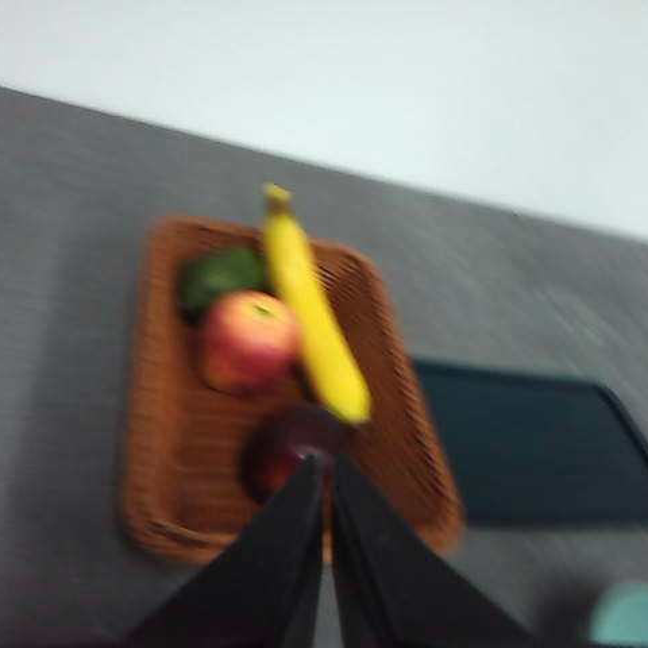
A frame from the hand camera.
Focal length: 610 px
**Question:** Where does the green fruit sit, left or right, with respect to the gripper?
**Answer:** Left.

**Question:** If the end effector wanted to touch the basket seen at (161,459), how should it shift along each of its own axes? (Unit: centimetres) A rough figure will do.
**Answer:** 10cm left, 12cm down, 20cm forward.

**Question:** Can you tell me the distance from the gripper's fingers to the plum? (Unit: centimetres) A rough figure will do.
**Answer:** 23cm.

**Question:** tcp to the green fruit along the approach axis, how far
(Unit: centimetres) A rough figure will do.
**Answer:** 33cm.

